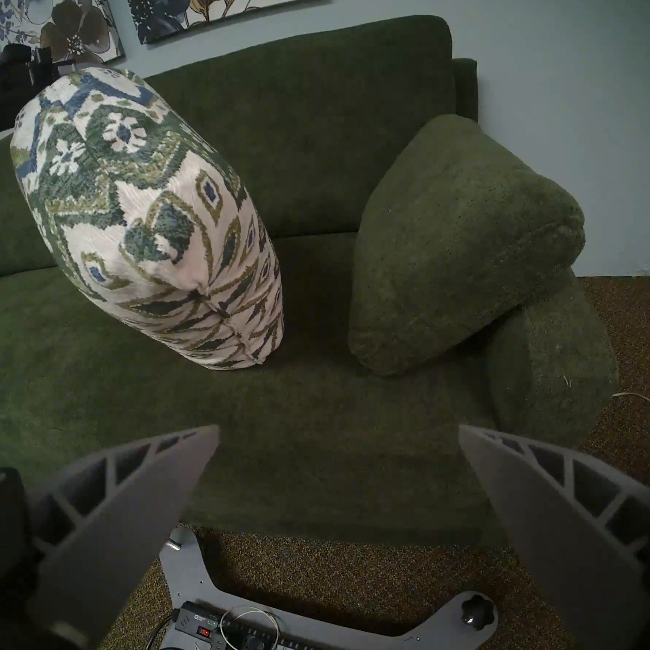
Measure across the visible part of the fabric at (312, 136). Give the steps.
Actual size ~ 44.5 cm
Opposite edges: (295, 36), (329, 232)
Size in pixels = sqrt((329 - 295)**2 + (232 - 36)**2) = 199 px
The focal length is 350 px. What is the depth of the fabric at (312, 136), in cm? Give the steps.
Distance = focal length * actual size / size in pixels = 350 * 44.5 / 199 = 78.3 cm
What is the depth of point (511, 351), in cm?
39.2
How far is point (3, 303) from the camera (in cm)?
87.9
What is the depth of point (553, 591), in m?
0.064
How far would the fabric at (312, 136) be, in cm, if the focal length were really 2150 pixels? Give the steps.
Distance = focal length * actual size / size in pixels = 2150 * 44.5 / 199 = 480.8 cm
